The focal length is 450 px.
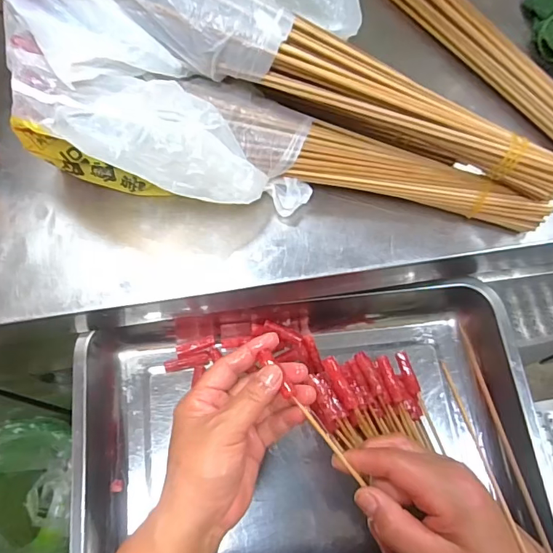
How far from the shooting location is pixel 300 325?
1.511 feet

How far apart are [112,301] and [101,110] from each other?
0.459 ft

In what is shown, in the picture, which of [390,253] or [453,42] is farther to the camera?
[453,42]

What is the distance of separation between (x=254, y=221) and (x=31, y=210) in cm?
19.4

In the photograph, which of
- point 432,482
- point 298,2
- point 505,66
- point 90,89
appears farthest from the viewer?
point 505,66

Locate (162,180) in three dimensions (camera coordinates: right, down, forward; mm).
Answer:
(-78, -64, 307)

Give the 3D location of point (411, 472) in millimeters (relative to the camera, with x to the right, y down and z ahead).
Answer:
(80, 119, 273)

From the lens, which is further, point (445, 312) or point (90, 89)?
point (445, 312)

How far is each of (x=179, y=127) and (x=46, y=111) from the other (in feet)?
0.313

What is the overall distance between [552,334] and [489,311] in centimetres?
89.1

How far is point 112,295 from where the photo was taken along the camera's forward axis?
0.352 metres

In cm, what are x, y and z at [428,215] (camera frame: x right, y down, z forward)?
(12.3, -4.9, 37.9)

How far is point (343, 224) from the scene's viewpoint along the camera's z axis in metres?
0.378

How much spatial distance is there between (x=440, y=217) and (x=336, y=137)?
10.8 cm

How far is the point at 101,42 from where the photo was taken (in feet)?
1.003

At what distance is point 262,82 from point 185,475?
10.67 inches

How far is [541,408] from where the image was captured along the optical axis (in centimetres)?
113.1

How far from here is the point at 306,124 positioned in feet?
1.173

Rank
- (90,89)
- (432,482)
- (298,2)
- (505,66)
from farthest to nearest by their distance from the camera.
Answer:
(505,66) → (298,2) → (90,89) → (432,482)

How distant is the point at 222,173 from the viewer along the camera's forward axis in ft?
1.080

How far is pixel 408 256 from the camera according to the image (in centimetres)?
36.9

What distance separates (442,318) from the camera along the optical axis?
465 mm
